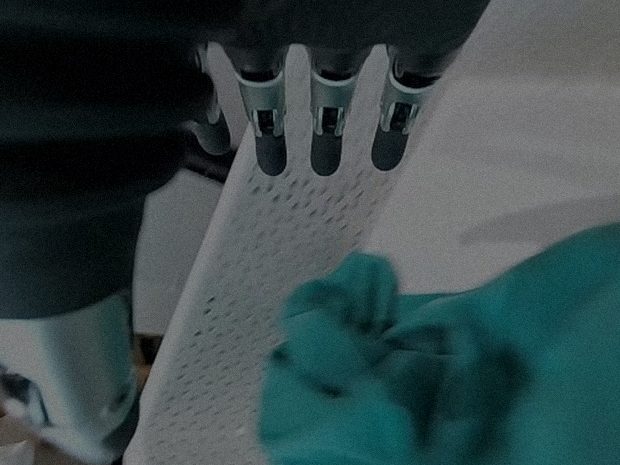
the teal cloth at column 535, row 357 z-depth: 0.135 metres
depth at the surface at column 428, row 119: 0.312 metres
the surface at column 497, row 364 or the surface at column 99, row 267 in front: the surface at column 99, row 267
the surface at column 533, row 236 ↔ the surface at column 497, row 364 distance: 0.116 metres
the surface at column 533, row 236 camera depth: 0.226 metres
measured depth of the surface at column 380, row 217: 0.312 metres
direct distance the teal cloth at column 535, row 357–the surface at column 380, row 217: 0.188 metres
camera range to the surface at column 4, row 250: 0.076 metres
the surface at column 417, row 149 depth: 0.313 metres
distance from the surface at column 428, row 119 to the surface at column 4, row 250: 0.301 metres
